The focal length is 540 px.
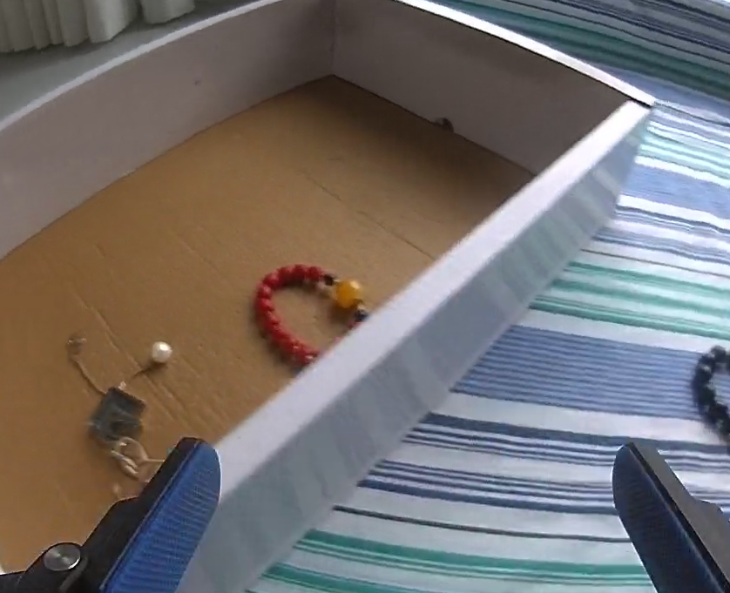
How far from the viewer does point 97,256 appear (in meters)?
0.344

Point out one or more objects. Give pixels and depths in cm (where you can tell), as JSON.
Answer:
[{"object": "red bead bracelet", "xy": [299, 311]}, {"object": "blue pendant", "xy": [118, 420], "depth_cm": 26.2}, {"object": "white box", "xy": [435, 333], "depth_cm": 21.2}, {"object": "striped cloth", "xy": [591, 549], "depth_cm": 22.5}]

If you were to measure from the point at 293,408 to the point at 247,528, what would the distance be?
52mm

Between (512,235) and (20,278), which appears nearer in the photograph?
(512,235)

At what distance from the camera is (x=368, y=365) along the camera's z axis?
0.179 m

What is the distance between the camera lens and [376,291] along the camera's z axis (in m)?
0.323

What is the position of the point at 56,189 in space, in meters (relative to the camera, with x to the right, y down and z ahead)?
(-0.238, -0.081, 0.358)

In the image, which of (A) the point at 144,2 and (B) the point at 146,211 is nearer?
(B) the point at 146,211

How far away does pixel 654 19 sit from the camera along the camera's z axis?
1.694ft

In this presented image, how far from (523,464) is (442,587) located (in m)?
0.076

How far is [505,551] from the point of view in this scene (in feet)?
0.746

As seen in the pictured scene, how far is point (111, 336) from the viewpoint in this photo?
302 mm

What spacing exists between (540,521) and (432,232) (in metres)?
0.199

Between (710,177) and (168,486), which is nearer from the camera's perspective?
(168,486)

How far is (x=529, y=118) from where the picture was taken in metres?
0.375

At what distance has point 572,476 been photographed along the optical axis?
0.251 m

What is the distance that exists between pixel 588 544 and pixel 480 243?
156 millimetres

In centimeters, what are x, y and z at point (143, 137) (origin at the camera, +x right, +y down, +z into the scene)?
(-18.1, -12.7, 39.5)
